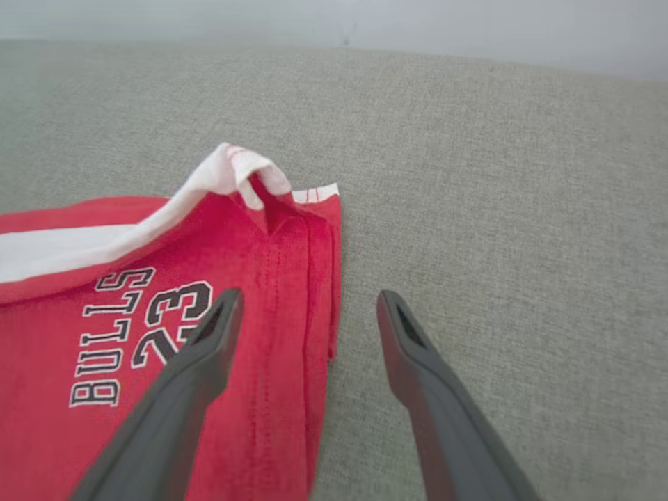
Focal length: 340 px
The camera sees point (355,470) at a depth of 5.0 inches.
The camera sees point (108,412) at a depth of 4.8 inches.
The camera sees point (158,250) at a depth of 5.9 inches.
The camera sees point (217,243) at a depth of 5.8 inches.
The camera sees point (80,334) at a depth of 5.5 inches.
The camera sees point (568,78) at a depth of 8.3 inches.
